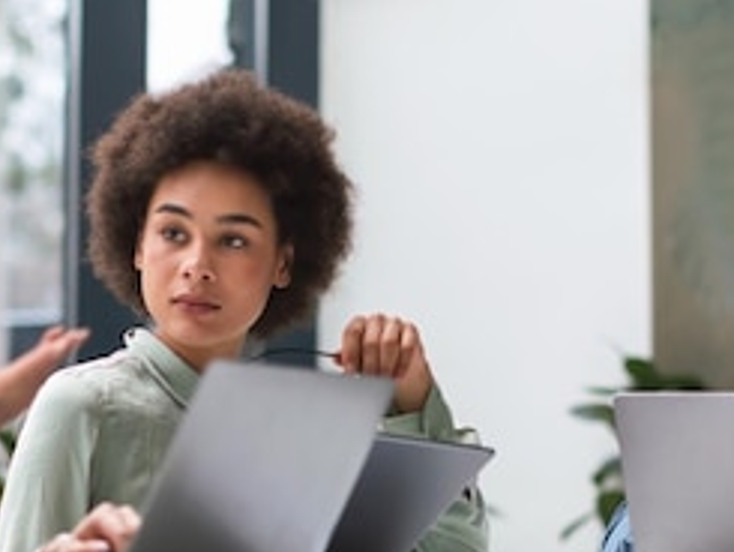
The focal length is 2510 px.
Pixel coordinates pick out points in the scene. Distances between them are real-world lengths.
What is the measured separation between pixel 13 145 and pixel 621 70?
1.68 metres

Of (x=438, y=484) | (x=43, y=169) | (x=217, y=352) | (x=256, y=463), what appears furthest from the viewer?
(x=43, y=169)

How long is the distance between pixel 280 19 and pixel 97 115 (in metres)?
1.02

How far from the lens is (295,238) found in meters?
3.00

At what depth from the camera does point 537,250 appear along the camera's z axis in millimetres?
6621

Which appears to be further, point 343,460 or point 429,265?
point 429,265

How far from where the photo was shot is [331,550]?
236 cm

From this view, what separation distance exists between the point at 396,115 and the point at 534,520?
1156 mm

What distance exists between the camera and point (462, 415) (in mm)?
6653

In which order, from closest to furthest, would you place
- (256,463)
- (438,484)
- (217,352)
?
(256,463) < (438,484) < (217,352)

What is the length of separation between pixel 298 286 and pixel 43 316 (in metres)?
2.94

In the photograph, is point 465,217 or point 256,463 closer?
point 256,463

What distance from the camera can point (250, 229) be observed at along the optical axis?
2.87 meters

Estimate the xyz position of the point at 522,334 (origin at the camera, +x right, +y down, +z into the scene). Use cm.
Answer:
(41, 15, 661)

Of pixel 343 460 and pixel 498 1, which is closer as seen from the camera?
pixel 343 460

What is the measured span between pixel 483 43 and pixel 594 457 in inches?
45.2

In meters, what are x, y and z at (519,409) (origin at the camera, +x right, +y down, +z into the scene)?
(0.40, 0.35, 6.61)

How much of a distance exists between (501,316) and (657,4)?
35.8 inches

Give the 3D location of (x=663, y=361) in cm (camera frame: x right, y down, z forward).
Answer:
(76, 22, 638)

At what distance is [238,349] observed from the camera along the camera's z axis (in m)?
2.87

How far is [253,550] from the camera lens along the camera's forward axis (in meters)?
1.88

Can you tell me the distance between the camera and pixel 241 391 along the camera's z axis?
1.73 meters

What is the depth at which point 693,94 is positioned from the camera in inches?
254
